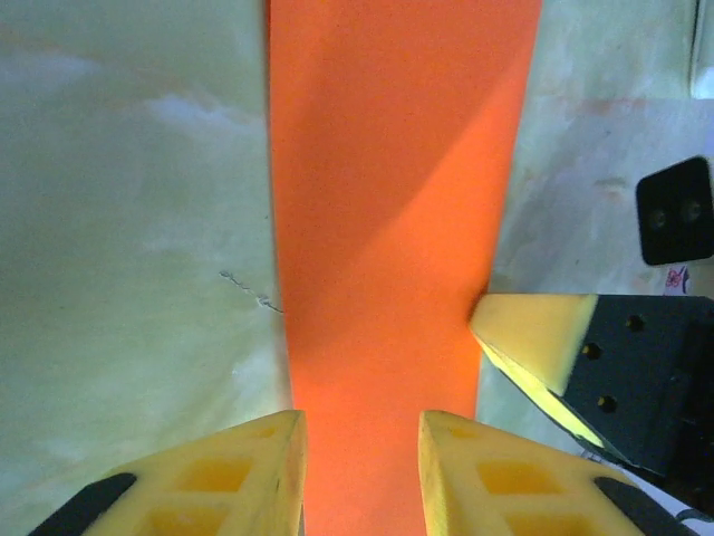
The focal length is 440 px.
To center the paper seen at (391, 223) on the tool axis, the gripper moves 0.7 centimetres to the right and 2.4 centimetres up.
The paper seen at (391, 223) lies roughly 5.0 centimetres from the fingertips.
